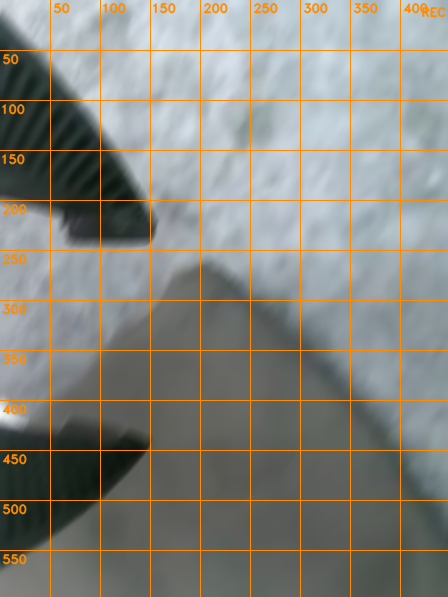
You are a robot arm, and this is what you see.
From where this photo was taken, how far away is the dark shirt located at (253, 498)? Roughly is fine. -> approximately 16 centimetres
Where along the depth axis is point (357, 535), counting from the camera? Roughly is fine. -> approximately 14 centimetres
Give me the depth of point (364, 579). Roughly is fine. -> approximately 14 centimetres
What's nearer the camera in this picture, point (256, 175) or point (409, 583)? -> point (409, 583)
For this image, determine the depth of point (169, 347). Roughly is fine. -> approximately 17 centimetres
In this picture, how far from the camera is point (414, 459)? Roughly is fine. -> approximately 14 centimetres
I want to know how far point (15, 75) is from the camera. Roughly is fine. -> approximately 9 centimetres
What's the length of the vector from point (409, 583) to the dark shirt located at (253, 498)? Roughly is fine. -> approximately 4 centimetres
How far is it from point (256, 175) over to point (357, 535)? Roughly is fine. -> approximately 10 centimetres
